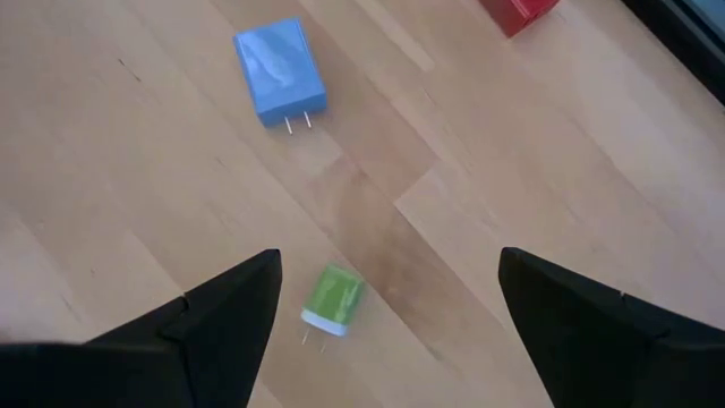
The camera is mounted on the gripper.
Prompt: Should the red block at [514, 18] go left or right, in this view, to end up in line with the gripper?
Response: left

Prompt: For the red block at [514, 18], the stationary target, which direction must the light blue rectangular block at [288, 92] be moved horizontally in the image?
Response: right

Prompt: If the robot picked up the light blue rectangular block at [288, 92], which way would it have to carry it in the image to reach the red block at [514, 18], down or up?
Response: up

